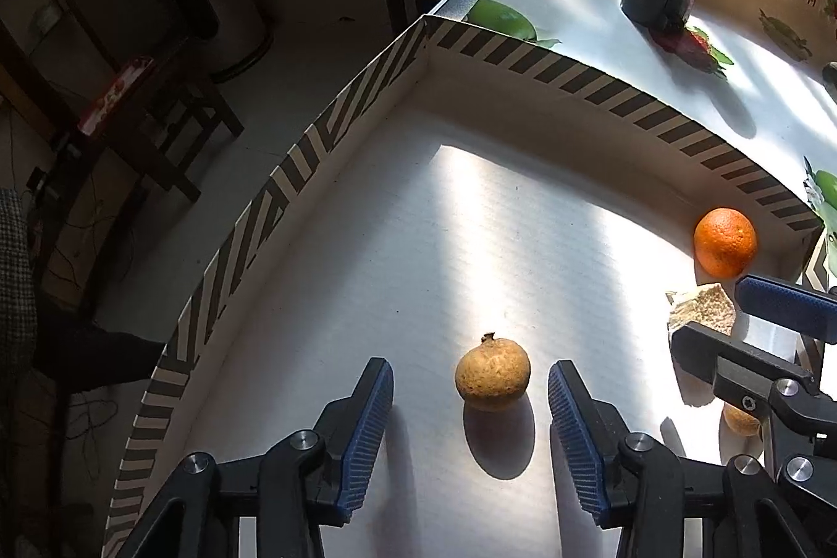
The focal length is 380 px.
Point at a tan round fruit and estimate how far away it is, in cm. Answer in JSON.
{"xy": [492, 372], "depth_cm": 10.8}
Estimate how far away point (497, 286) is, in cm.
14.4
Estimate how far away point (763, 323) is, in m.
0.144
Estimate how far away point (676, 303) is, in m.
0.137
